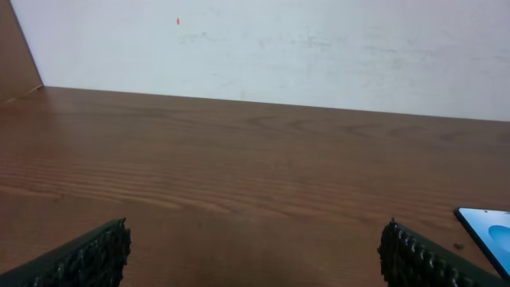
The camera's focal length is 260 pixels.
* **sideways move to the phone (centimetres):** 28.5 right
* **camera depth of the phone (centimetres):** 31.8
